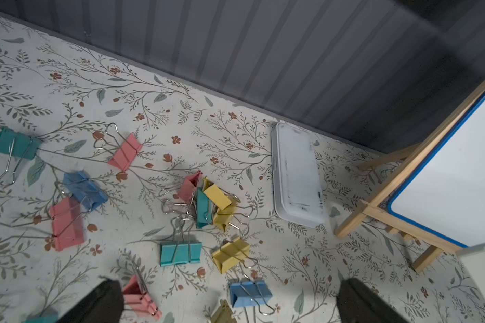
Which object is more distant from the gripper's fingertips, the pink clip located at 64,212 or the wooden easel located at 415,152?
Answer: wooden easel
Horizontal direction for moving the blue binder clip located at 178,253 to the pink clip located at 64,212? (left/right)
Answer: left
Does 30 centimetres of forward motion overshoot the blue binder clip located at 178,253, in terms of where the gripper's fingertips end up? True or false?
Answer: True.
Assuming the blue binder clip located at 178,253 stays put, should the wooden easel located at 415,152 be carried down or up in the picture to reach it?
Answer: down
